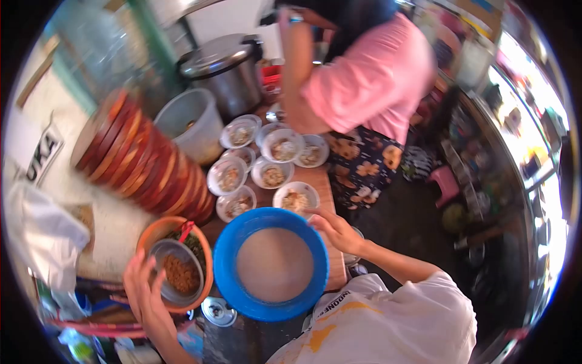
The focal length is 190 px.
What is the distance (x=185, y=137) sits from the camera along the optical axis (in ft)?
1.942

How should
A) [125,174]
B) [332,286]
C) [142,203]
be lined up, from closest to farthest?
1. [125,174]
2. [142,203]
3. [332,286]

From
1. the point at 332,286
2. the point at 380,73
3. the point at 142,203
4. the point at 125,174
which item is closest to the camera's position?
the point at 380,73

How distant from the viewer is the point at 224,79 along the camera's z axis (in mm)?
749

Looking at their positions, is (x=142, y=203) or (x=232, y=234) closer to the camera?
(x=142, y=203)

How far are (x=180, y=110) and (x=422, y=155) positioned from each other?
191.8cm

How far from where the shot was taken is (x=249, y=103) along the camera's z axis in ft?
2.964

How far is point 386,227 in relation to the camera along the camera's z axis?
1419 millimetres

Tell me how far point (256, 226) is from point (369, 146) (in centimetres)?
46.5

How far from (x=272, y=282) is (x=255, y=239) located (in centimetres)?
21.0

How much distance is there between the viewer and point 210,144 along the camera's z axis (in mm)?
724

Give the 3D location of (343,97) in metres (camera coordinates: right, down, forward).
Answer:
(0.095, -0.138, 0.295)

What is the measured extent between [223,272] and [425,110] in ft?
6.015

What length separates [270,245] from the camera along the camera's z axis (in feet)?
2.136

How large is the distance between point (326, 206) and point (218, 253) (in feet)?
1.417

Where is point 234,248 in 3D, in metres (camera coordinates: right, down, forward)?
(-0.194, 0.251, 0.606)

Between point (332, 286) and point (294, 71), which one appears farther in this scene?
point (332, 286)

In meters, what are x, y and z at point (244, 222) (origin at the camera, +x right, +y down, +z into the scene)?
(-0.149, 0.150, 0.593)

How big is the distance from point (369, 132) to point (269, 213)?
1.268 ft

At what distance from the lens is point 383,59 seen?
230mm

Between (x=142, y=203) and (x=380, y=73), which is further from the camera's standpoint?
(x=142, y=203)

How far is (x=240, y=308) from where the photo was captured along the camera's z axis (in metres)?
0.446

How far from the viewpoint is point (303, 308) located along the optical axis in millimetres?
427
